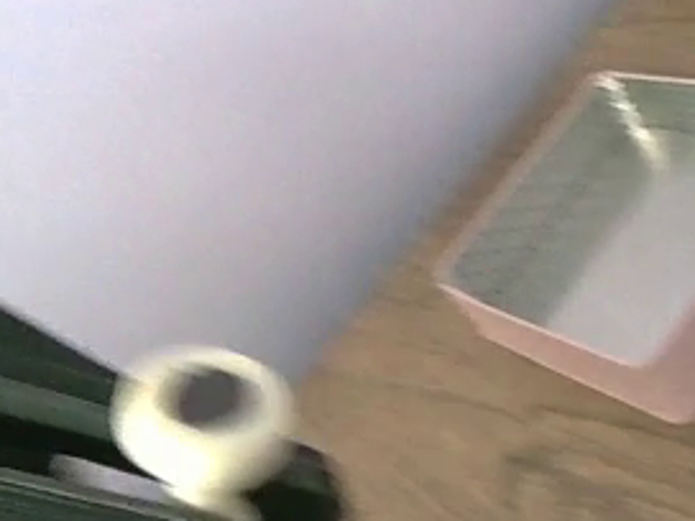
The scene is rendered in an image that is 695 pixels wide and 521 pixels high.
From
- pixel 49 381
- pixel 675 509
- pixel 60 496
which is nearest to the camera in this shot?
pixel 60 496

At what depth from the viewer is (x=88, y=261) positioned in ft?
2.197

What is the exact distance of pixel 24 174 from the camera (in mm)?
638

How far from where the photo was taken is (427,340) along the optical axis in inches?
24.60

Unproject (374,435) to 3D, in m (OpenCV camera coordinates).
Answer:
(0.017, 0.106, 0.601)

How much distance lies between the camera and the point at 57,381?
0.498 ft

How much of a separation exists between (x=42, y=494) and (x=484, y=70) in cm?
69.8

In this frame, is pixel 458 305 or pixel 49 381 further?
pixel 458 305

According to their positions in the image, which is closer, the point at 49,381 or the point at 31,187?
the point at 49,381

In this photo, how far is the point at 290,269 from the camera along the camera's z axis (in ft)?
2.438

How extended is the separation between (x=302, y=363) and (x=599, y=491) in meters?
0.336

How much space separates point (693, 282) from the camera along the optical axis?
1.685 feet

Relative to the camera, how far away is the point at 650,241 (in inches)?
21.88

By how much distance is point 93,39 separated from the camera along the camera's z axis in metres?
0.639

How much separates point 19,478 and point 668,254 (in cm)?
46.4

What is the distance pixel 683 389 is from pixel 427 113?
14.85 inches

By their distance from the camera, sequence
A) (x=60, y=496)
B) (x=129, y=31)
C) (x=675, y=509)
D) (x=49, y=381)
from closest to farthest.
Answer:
1. (x=60, y=496)
2. (x=49, y=381)
3. (x=675, y=509)
4. (x=129, y=31)

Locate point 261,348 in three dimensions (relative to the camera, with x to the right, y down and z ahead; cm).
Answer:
(-6.1, 6.6, 74.6)

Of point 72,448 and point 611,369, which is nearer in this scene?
point 72,448

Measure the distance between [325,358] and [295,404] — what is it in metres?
0.037

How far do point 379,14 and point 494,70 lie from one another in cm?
11.5

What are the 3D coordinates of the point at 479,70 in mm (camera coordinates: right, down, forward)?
(105, -149, 786)

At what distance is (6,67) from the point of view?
2.033ft
